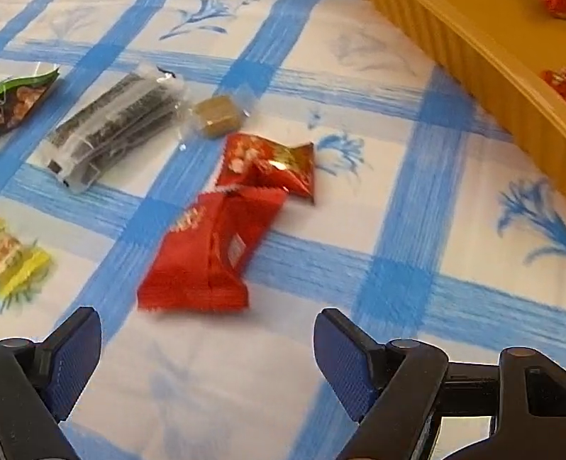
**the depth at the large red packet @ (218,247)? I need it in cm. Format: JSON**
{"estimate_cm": 20.5}

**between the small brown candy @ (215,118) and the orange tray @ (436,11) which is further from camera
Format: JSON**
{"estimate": "small brown candy"}

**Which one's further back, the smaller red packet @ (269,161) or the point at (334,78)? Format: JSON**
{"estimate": "point at (334,78)"}

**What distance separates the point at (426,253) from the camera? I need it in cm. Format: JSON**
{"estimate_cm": 22.3}

